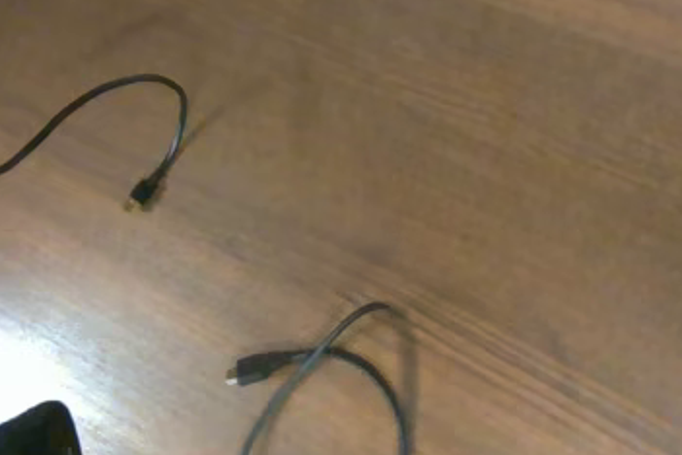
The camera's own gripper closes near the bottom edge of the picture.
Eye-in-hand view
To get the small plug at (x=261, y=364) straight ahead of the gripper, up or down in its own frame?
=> down
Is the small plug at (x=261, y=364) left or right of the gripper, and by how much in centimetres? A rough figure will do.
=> left by 10 cm
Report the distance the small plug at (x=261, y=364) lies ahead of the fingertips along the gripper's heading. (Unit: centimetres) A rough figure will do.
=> 33 cm
